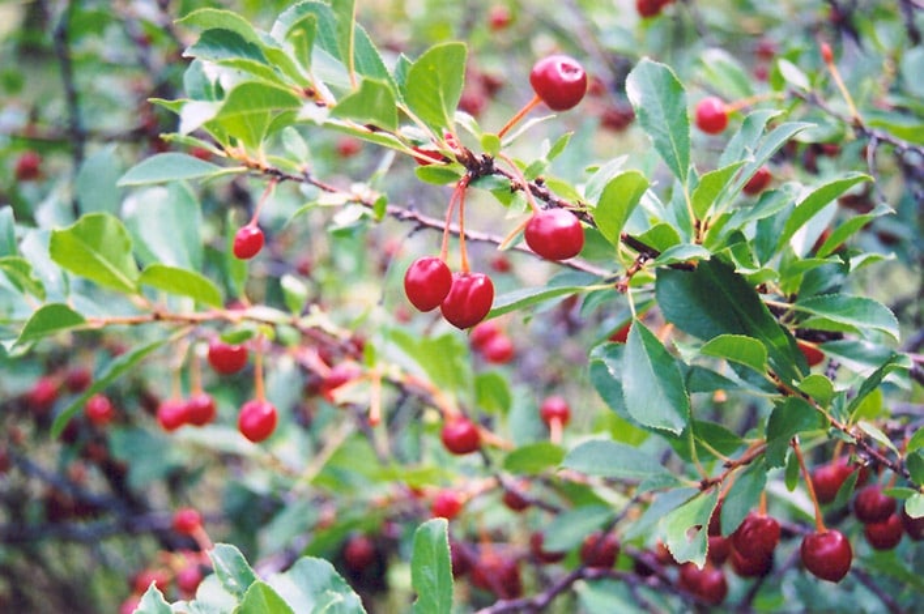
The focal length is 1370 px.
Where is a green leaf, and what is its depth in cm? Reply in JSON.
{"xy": [726, 311], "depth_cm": 36.7}
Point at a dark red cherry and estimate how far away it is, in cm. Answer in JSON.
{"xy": [468, 299], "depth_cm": 35.6}
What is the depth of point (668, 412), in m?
0.354
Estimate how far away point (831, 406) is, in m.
0.368
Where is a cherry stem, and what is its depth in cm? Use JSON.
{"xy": [809, 486], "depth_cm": 38.2}
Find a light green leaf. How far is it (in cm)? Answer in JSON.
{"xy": [661, 113], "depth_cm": 38.3}
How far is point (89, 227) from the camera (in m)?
0.413
